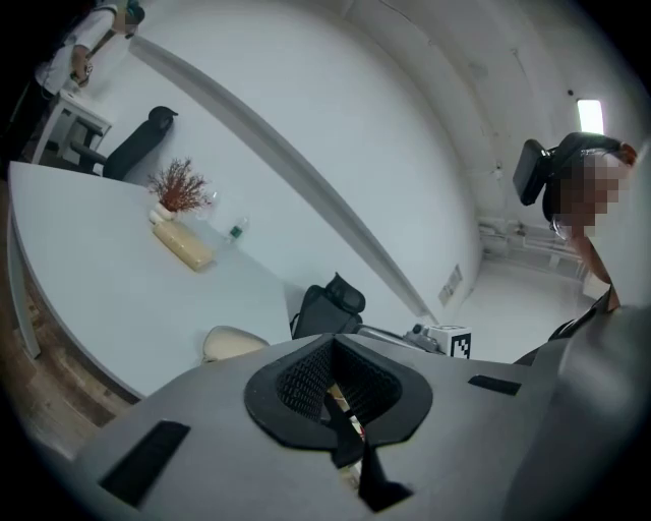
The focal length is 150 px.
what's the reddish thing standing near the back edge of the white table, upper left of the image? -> It's a bunch of dried-looking reddish branches in a small white vase.
Less than 78 centimetres between the lens and point (x=394, y=317)? Reply YES or NO. -> NO
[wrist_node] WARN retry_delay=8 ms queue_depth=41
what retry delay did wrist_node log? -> The retry delay was 8 ms.
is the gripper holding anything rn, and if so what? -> Nothing that I can see
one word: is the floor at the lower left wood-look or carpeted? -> Wood-look
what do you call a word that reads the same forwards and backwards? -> A palindrome
In three-dimensional space, how far apart are the spot at (x=232, y=343) and point (x=394, y=317)? -> 176 centimetres
